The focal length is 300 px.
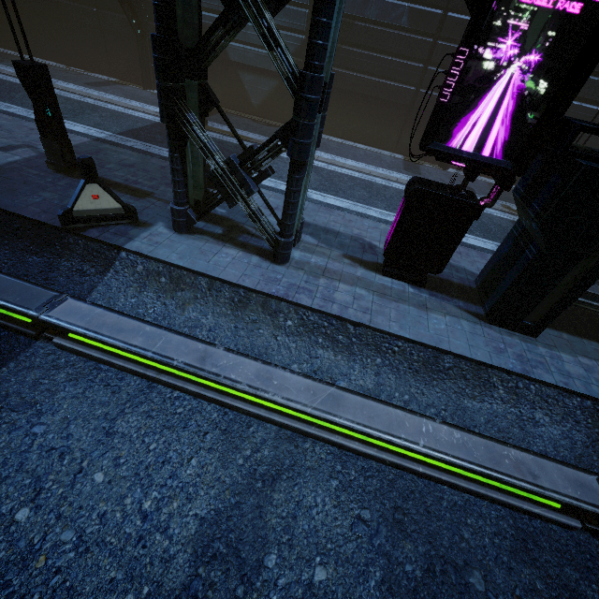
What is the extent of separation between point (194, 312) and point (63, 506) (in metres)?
3.63

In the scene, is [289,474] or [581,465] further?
[581,465]

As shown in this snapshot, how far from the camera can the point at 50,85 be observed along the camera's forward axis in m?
7.38

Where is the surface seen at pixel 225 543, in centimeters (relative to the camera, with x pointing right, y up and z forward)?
(-100, -328, 404)

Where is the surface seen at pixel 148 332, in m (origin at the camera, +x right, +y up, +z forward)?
(-2.75, -0.60, 5.45)

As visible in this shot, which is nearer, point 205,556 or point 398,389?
point 205,556

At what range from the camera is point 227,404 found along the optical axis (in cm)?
534

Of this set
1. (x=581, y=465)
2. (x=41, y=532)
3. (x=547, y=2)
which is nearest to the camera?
(x=41, y=532)

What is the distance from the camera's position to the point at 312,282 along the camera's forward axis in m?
6.84

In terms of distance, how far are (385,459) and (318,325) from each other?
2690 millimetres

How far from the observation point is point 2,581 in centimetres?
344

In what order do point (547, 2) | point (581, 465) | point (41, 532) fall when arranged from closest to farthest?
point (41, 532)
point (547, 2)
point (581, 465)

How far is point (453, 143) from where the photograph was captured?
18.5 ft

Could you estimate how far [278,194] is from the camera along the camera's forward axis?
1009cm

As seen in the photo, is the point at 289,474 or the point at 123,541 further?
the point at 289,474

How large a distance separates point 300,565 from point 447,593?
2.04 meters

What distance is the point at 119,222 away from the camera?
7172 mm

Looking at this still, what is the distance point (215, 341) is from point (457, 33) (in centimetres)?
1717

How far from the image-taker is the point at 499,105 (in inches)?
202

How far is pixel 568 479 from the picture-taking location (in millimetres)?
4793

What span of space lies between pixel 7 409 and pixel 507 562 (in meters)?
8.04

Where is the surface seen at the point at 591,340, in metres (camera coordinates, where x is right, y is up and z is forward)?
(6.93, -0.96, 7.09)

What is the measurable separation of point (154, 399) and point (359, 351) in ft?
13.1
